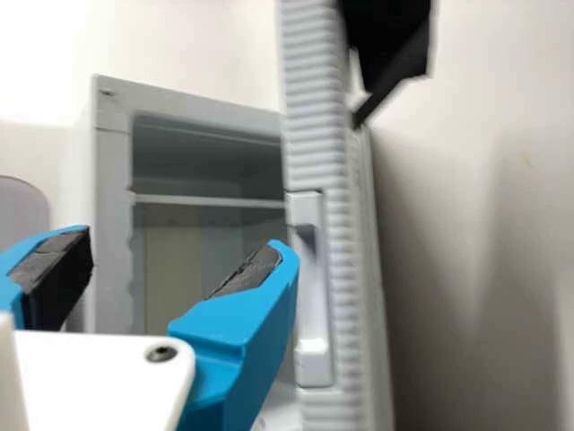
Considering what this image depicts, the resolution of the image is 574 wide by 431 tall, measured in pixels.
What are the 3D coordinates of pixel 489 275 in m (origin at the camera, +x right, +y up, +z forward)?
(0.159, -0.047, 0.320)

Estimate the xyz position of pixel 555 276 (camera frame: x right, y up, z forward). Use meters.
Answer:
(0.189, -0.043, 0.286)

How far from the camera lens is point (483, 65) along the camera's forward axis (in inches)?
13.11

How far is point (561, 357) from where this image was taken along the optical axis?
0.917 feet

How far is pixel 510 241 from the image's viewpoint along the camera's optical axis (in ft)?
1.01

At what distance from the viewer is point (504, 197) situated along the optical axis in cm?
31.4

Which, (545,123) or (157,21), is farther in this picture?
(157,21)

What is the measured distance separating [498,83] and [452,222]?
116mm

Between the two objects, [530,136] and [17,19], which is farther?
[17,19]

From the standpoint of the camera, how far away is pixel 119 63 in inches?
20.77

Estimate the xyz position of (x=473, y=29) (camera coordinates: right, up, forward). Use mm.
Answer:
(157, 156, 343)

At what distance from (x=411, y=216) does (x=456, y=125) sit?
0.09 m

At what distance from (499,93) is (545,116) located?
0.135 ft

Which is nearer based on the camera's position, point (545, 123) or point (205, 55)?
point (545, 123)

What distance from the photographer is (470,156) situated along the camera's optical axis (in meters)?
0.34

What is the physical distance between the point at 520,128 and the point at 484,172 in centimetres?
4.1

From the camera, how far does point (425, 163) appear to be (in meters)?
0.37

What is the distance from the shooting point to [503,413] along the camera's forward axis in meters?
0.30

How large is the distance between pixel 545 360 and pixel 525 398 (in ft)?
0.11

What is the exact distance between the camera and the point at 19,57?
1.577 feet

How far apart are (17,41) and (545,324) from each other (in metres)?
0.61
